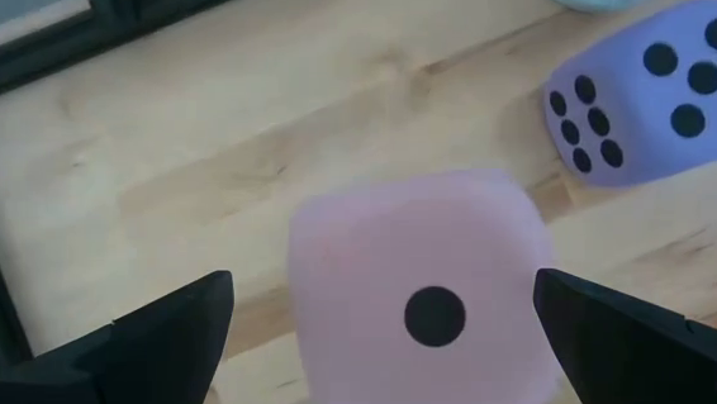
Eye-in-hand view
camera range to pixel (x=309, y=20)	0.281 meters.
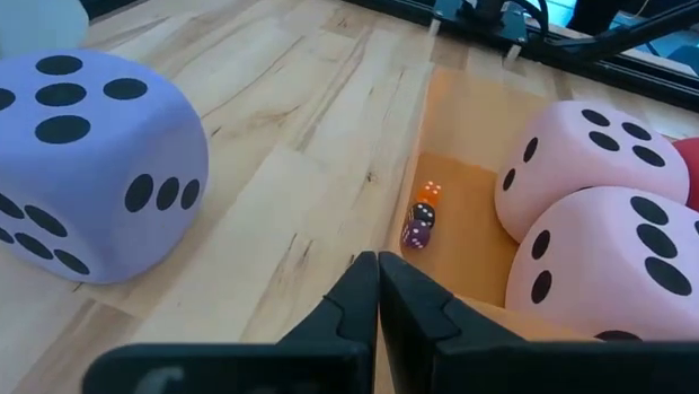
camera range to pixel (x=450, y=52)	0.448 meters.
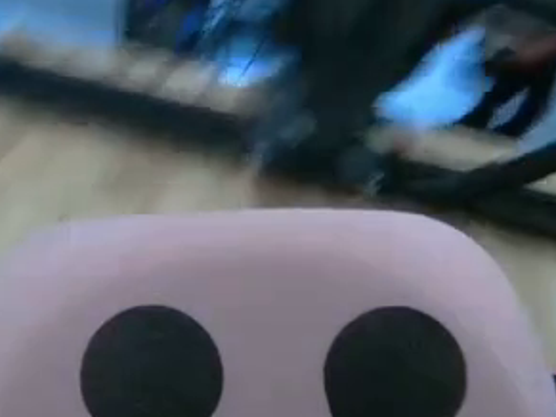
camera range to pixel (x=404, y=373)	0.075 meters.
